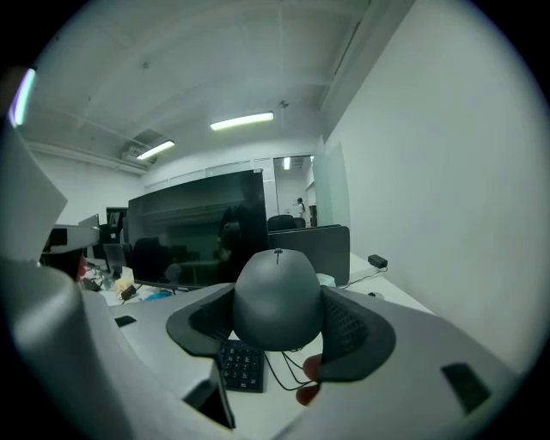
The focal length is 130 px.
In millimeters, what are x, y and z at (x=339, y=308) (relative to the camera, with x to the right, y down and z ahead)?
(43, 59, 73)

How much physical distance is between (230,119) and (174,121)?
212.3 centimetres

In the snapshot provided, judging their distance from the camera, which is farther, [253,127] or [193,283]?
[253,127]

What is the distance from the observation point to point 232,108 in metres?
2.764

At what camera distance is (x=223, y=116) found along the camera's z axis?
2990 mm

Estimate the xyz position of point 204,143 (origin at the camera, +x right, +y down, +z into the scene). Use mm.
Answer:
(-2081, -2199, 3148)

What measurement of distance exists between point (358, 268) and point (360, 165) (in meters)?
1.670

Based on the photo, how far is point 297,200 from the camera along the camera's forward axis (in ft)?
11.986

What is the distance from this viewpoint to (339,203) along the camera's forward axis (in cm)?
223.6

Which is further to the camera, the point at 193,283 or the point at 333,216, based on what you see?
the point at 333,216

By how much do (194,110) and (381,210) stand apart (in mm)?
4555

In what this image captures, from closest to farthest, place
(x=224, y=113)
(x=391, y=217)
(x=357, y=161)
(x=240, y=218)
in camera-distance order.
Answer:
1. (x=240, y=218)
2. (x=391, y=217)
3. (x=357, y=161)
4. (x=224, y=113)

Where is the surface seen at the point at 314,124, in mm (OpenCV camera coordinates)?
(1053, -2640, 3022)

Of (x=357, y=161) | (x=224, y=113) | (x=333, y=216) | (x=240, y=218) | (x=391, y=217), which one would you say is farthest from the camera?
(x=224, y=113)

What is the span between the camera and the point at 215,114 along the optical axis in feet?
9.318

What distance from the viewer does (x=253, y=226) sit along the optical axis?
36.3 centimetres

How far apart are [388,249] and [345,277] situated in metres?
1.333

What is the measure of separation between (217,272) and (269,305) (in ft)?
1.169

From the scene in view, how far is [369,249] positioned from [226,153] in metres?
3.833

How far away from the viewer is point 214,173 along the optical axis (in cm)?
325.4

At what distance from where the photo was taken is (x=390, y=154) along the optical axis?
1.052m

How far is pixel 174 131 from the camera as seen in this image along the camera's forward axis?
294.5 cm

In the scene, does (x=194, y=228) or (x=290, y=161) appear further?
(x=290, y=161)
